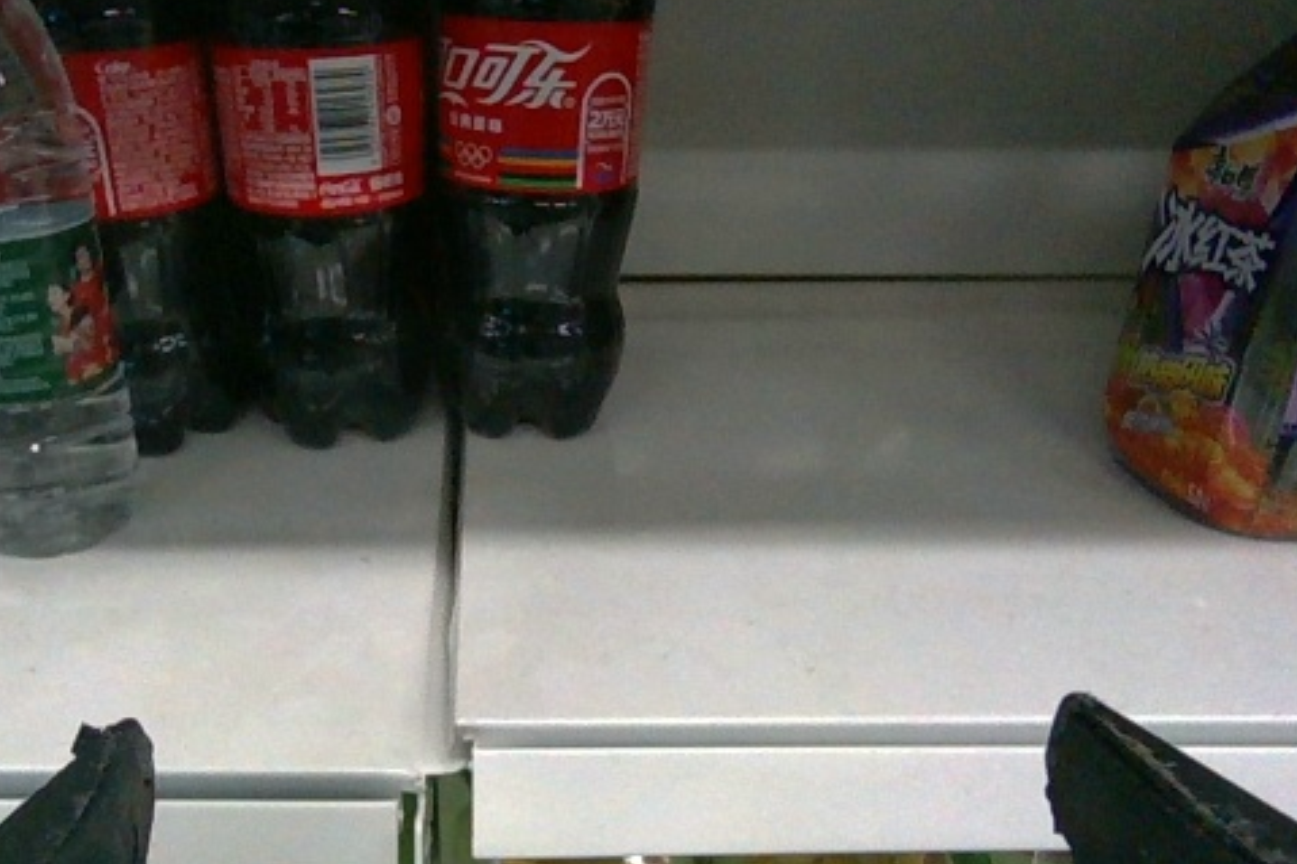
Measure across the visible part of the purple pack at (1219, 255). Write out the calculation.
Real size: about 14.7 cm
Edges: (1219, 98), (1219, 529)
Size in pixels = 529 - 98 = 431 px
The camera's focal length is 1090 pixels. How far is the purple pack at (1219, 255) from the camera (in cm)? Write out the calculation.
Depth = focal length * real size / size in pixels = 1090 * 14.7 / 431 = 37.2 cm
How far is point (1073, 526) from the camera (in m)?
0.386
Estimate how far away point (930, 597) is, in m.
0.351
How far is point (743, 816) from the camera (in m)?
0.294
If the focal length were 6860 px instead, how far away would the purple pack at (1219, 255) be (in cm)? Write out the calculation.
Depth = focal length * real size / size in pixels = 6860 * 14.7 / 431 = 234.0 cm
